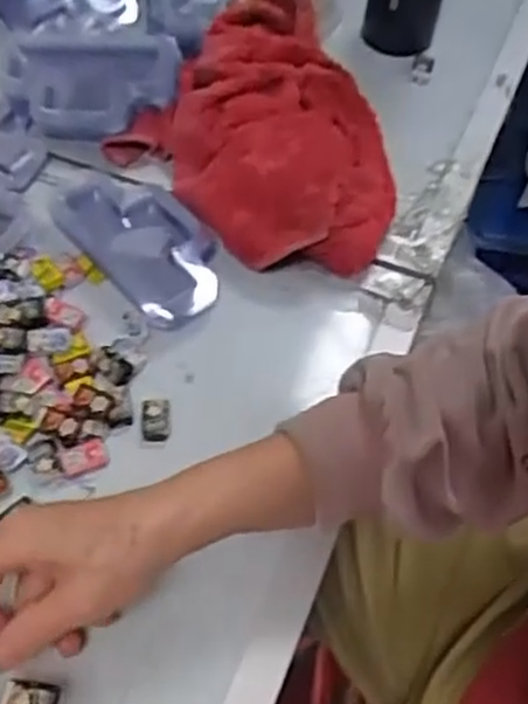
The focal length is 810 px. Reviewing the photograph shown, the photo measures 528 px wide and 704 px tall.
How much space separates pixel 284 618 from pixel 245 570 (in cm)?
3.3

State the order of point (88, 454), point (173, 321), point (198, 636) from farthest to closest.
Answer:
point (173, 321)
point (88, 454)
point (198, 636)

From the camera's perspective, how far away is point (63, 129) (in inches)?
24.43

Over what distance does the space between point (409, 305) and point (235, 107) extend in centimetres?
19.7

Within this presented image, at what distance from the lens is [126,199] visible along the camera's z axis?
23.03 inches

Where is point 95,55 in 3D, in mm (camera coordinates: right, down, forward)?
(-132, -230, 636)

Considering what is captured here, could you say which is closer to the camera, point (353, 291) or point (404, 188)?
point (353, 291)

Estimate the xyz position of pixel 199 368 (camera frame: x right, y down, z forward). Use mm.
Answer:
(-43, 11, 532)

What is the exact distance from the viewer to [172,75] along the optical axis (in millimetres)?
639

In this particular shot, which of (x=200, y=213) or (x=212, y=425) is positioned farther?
(x=200, y=213)

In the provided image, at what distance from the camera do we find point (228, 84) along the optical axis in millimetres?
622

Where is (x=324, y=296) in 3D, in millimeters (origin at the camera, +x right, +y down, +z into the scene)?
(42, -38, 574)

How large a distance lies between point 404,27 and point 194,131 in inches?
8.83

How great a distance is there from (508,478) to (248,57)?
0.387 metres

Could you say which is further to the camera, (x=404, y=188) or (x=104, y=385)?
(x=404, y=188)

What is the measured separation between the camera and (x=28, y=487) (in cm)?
47.1

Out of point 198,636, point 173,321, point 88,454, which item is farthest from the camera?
point 173,321

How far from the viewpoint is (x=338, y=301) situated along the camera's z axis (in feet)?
1.880

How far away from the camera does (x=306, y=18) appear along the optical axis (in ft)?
2.189

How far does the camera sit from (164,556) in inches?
15.07

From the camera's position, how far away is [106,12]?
0.709 metres

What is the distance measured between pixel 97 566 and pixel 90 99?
387mm

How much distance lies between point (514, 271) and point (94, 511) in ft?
2.166
